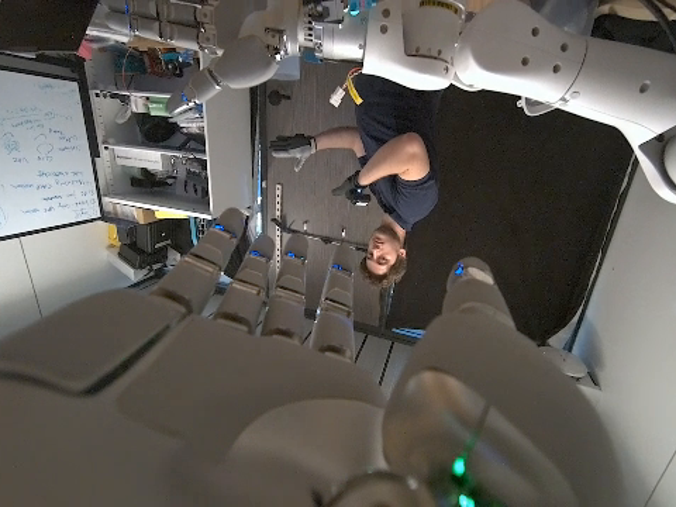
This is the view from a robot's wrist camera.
The spot at pixel [78, 104] sits 1.87 metres from the camera.
Measured in 3D, the distance from the spot at pixel [262, 95] to the spot at pixel [78, 104] is 1.06 metres.
In camera coordinates, the spot at pixel [17, 306] has a depth of 1.93 metres.
Looking through the camera, the spot at pixel [661, 224] is about 1.23 metres away.
The depth at the spot at pixel [635, 471] is 1.16 metres.
Relative to the camera, the spot at pixel [618, 224] sits at a depth of 1.52 metres.
